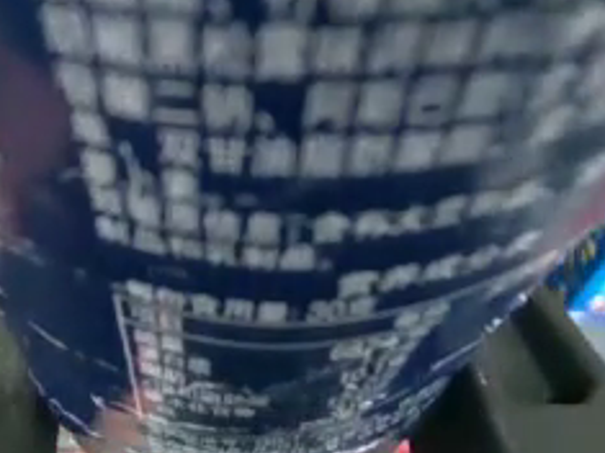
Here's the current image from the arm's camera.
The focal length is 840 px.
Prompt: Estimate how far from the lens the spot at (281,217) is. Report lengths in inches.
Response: 1.8 inches.

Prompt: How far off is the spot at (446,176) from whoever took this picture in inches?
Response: 1.7 inches.

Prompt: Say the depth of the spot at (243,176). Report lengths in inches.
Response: 1.7 inches.

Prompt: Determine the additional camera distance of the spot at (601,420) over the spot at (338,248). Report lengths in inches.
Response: 1.3 inches.

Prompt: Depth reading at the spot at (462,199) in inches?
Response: 1.8 inches.

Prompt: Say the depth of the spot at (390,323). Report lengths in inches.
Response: 2.2 inches.

